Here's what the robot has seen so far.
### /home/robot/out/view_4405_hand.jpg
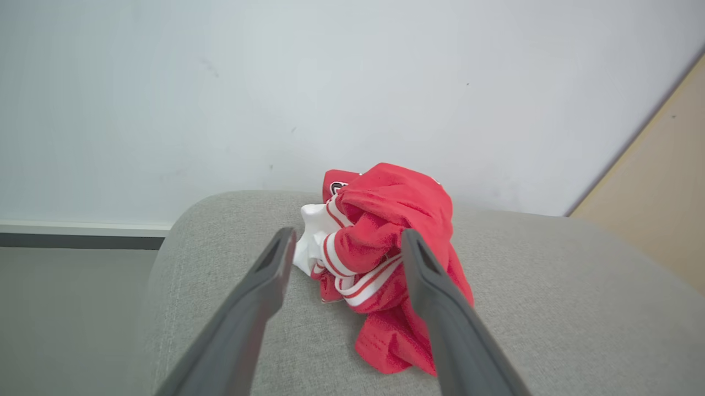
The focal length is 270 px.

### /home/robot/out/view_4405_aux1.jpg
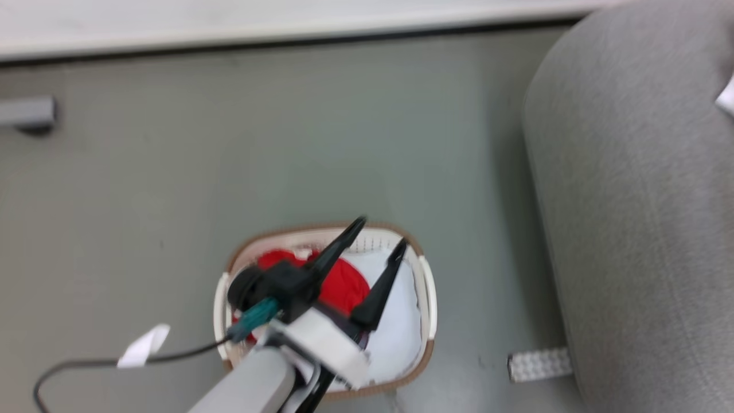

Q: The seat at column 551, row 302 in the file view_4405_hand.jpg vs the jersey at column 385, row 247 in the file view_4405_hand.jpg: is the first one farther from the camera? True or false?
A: True.
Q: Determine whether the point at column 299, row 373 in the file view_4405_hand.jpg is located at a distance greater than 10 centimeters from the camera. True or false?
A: True.
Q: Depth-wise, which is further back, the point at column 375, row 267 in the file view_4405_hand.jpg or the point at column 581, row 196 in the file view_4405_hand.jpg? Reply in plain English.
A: It would be the point at column 581, row 196 in the file view_4405_hand.jpg.
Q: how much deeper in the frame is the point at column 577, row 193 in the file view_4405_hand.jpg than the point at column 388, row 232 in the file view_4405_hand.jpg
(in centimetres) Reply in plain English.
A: 86.3 centimeters more distance.
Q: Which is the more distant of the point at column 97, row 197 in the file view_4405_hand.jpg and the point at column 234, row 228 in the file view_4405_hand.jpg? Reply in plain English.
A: I think the point at column 97, row 197 in the file view_4405_hand.jpg.
